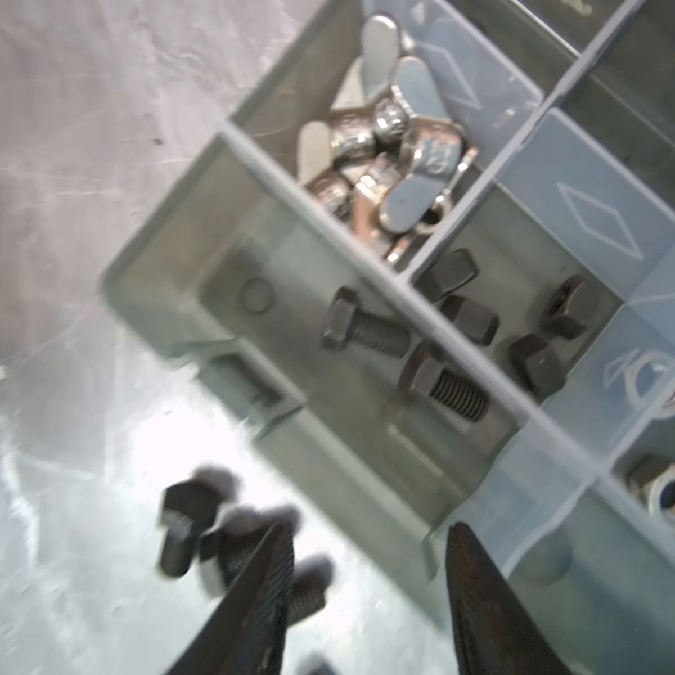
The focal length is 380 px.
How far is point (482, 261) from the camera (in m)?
0.161
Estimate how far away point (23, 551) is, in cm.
17.4
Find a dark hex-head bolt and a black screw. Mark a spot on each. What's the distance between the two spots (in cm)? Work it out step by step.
Dark hex-head bolt: pixel (570, 307), depth: about 13.9 cm
Black screw: pixel (428, 378), depth: about 14.2 cm
Offset across the image: about 5.8 cm
Depth offset = 14.2 - 13.9 = 0.3 cm
Distance = sqrt(offset across the image^2 + depth offset^2) = sqrt(5.8^2 + 0.3^2) = 5.8 cm
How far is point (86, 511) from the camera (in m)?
0.173
